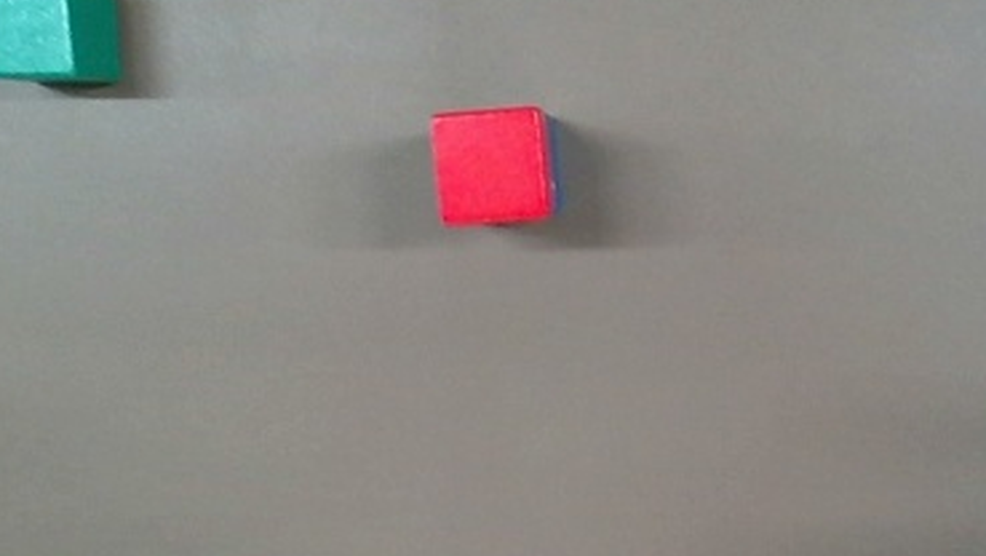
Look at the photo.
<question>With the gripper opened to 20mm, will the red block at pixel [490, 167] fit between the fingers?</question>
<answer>no</answer>
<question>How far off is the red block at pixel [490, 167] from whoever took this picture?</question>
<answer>about 0.457m</answer>
